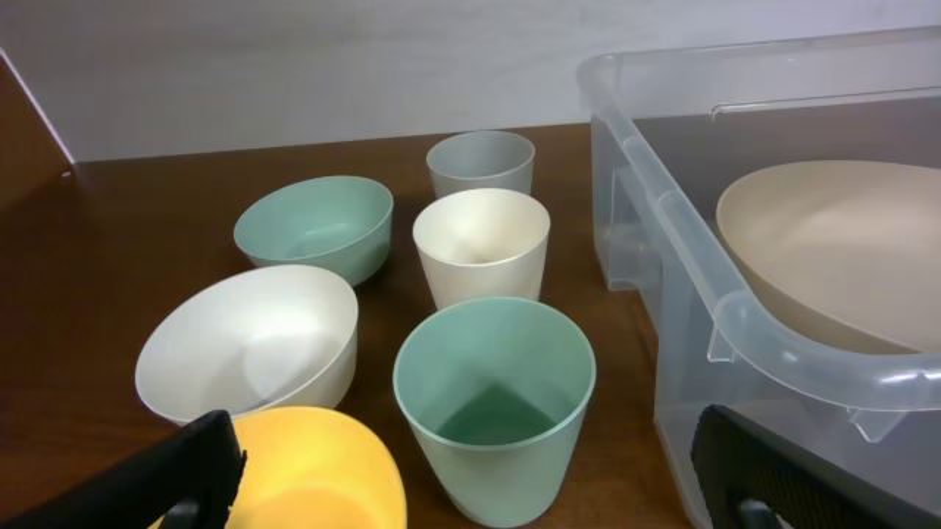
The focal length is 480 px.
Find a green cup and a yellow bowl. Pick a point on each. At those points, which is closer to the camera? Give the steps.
Green cup: pixel (318, 225), depth ≈ 42.3 cm
Yellow bowl: pixel (321, 482), depth ≈ 23.3 cm
Depths: 23.3 < 42.3
Closer: yellow bowl
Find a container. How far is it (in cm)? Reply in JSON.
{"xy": [716, 112], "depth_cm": 32.3}
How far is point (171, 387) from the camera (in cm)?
26.0
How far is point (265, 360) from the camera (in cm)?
30.5
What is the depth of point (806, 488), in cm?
6.5
